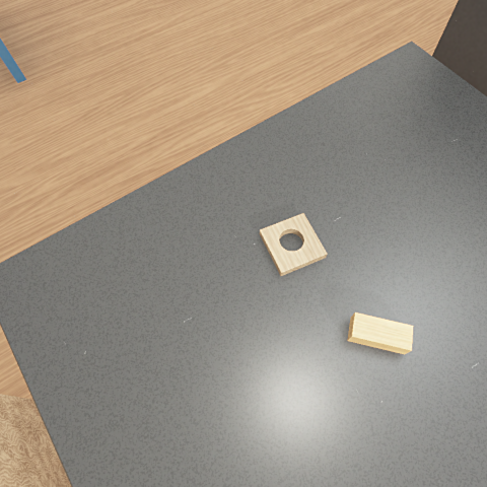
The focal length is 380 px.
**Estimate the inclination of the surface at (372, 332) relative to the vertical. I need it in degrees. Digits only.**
90

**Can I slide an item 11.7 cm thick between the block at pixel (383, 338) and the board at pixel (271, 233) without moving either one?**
nope

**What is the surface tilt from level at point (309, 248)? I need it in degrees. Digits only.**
1

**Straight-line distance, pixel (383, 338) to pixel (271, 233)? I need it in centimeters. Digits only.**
17.2

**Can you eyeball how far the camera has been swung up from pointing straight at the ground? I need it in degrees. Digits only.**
27

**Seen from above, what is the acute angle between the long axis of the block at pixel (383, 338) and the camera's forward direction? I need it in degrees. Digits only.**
73

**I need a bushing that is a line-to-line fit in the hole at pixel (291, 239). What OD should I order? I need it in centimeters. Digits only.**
3.0

